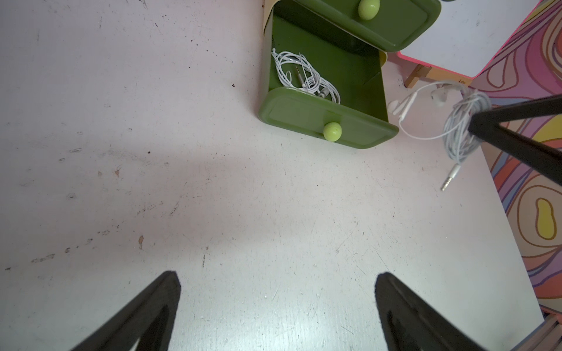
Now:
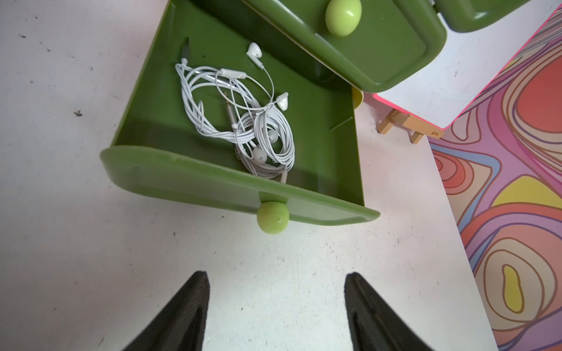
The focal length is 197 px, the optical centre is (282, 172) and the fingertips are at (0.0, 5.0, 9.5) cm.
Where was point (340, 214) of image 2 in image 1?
[372, 135]
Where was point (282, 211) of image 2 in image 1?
[337, 127]
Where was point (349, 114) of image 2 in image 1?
[377, 71]
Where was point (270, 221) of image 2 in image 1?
[330, 132]
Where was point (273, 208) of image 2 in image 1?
[332, 125]
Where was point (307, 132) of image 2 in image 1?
[348, 88]
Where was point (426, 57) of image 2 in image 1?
[428, 21]
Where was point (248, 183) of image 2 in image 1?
[324, 105]
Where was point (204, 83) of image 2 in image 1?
[284, 61]
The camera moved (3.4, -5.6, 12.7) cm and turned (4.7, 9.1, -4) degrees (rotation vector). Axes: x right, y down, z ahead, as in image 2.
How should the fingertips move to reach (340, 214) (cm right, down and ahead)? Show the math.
In image 1: (372, 135)
Lens distortion: small, but non-square pixels can throw off triangulation
Estimated depth ~ 15.8 cm
Right of the camera ~ 4.7 cm
Down from the camera ~ 3.2 cm
From the fingertips = (right, down, depth) - fingertips = (4.7, 3.2, 15.8) - (0.0, 5.0, 9.5) = (4.7, -1.8, 6.3) cm
If I closed now, would that point be between the fingertips? no
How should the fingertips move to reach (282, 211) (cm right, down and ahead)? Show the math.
In image 1: (337, 127)
Lens distortion: small, but non-square pixels can throw off triangulation
Estimated depth ~ 13.8 cm
Right of the camera ~ 0.1 cm
Down from the camera ~ 2.6 cm
From the fingertips = (right, down, depth) - fingertips = (0.1, 2.6, 13.8) - (0.0, 5.0, 9.5) = (0.1, -2.4, 4.3) cm
If I closed now, would that point be between the fingertips? no
